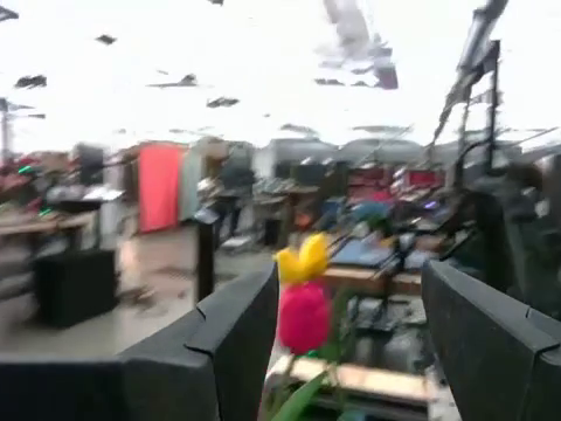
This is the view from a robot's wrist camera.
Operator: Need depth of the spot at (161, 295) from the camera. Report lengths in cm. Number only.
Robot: 410
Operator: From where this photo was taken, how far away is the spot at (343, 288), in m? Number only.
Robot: 1.65
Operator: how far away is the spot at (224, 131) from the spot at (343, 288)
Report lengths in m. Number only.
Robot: 4.38
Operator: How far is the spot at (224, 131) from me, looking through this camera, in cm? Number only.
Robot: 562
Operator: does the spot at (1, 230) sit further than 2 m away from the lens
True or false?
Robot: True.
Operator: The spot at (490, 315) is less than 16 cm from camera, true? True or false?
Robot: True.
